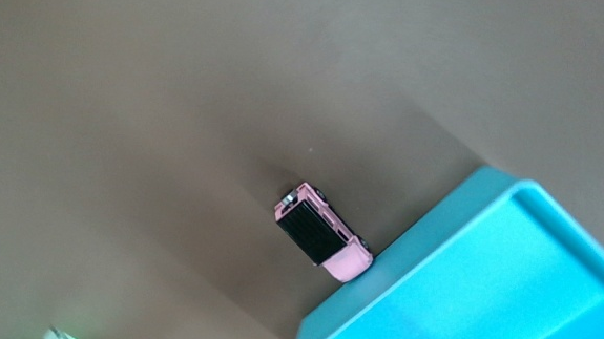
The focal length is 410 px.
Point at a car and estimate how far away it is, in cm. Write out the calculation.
Pixel: (304, 213)
Edge pixels: (287, 194), (360, 273)
Span in the image = √((360 − 287)² + (273 − 194)²) = 108 px
True span ≈ 12.4 cm
Depth = focal length × true span / span in the image = 410 × 12.4 / 108 = 47.1 cm
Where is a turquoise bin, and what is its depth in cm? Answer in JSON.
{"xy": [481, 304], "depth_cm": 49.2}
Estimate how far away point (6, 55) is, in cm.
47.7
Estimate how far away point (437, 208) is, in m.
0.451
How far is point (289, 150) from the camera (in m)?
0.466
